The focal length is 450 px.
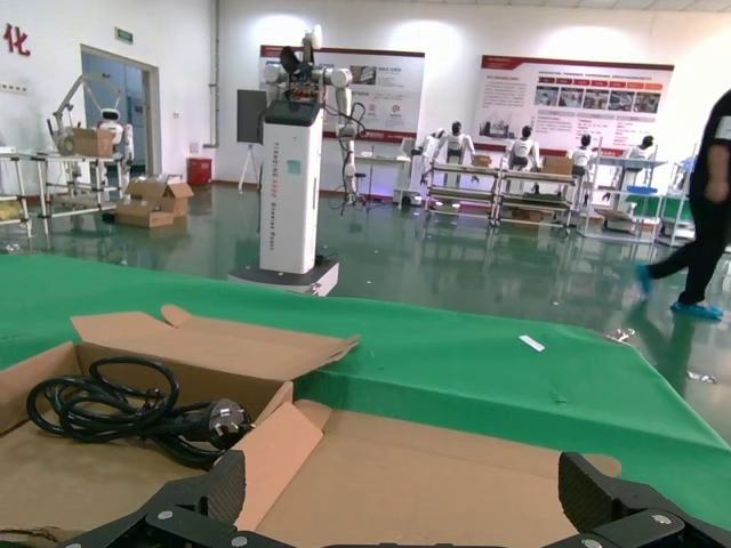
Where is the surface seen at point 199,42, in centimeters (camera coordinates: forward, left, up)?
(646.3, 245.8, 341.4)

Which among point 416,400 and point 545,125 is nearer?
point 416,400

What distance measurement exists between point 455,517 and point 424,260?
3718mm

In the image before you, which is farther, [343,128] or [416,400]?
[343,128]

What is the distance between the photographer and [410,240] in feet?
15.52

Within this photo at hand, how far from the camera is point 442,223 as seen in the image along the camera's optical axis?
565.0 centimetres

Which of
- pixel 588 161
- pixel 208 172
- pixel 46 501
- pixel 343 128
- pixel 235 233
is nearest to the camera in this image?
pixel 46 501

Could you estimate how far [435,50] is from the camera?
6.05 m

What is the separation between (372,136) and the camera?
645.3 centimetres

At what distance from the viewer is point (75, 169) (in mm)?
4872

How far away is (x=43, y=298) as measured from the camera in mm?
718

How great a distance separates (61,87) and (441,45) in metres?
4.64

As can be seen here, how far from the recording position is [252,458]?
325mm

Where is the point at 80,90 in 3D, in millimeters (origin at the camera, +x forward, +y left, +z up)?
(5011, 3256, 2109)

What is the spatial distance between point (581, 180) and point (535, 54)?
72.00 inches

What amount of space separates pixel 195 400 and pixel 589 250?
5141 mm

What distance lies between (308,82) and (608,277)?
3.11 metres

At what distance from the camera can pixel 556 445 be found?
45.7cm

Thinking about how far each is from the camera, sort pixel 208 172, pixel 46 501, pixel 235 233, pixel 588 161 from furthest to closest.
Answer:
1. pixel 208 172
2. pixel 588 161
3. pixel 235 233
4. pixel 46 501

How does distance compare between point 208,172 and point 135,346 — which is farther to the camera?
point 208,172

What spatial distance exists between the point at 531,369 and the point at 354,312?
0.30m

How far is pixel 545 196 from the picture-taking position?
5.71 m

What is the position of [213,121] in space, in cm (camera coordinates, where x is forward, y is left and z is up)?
(692.3, 240.8, 241.4)
